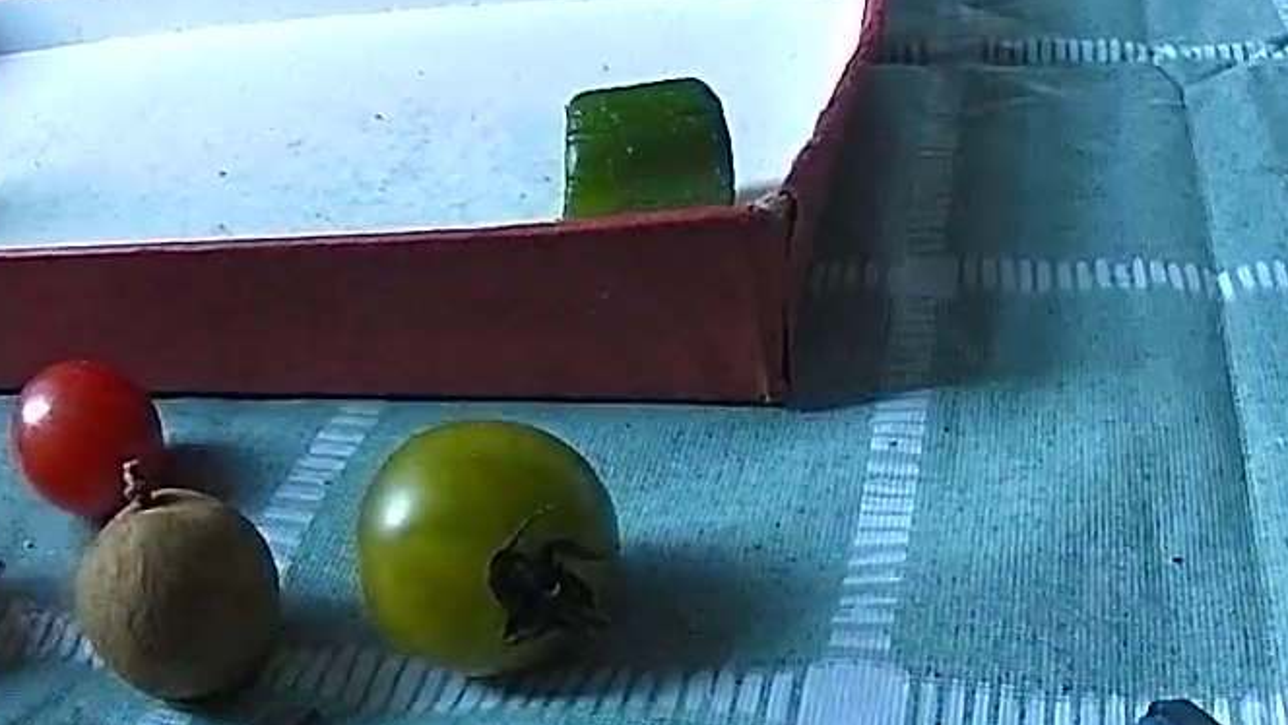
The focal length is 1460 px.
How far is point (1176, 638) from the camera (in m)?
0.180
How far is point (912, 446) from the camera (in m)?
0.220
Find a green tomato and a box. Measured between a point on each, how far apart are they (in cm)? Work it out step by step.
Green tomato: at (485, 545), depth ≈ 17.5 cm
Box: at (260, 152), depth ≈ 33.0 cm
Difference across the image ≈ 11.1 cm
Depth difference = 33.0 − 17.5 = 15.5 cm
Distance = √(difference across the image² + depth difference²) = √(11.1² + 15.5²) = 19.1 cm
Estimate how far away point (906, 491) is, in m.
0.210
